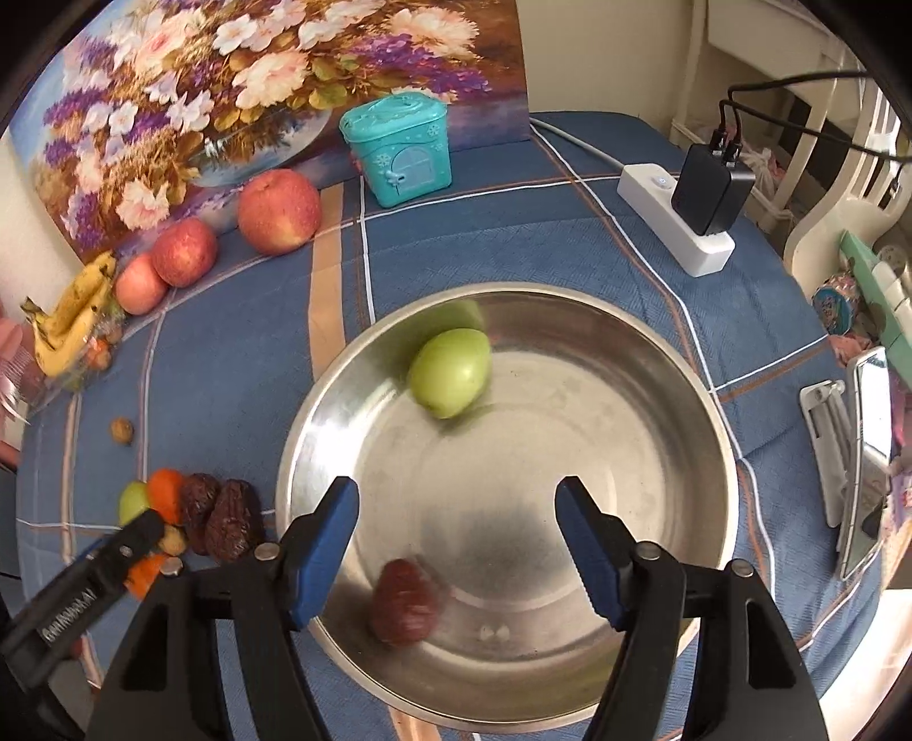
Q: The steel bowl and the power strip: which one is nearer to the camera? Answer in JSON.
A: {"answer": "steel bowl"}
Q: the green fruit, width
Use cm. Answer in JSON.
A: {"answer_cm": 5.1}
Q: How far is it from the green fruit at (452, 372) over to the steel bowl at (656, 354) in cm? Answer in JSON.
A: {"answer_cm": 10.9}
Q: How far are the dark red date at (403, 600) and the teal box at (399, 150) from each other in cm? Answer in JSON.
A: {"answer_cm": 29.2}
